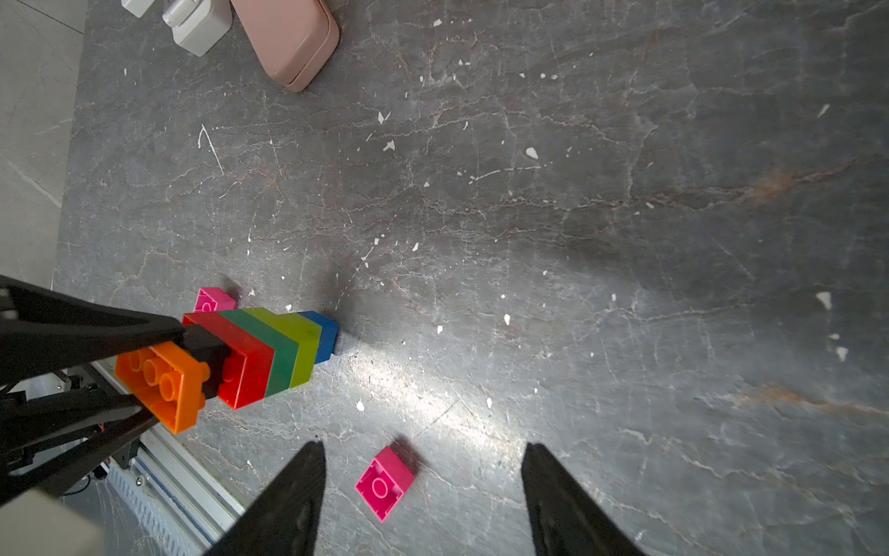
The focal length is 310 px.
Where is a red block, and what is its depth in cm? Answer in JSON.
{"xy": [248, 363], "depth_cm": 18.0}
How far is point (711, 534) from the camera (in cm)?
16.8
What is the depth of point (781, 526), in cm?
15.7
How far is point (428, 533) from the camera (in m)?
0.24
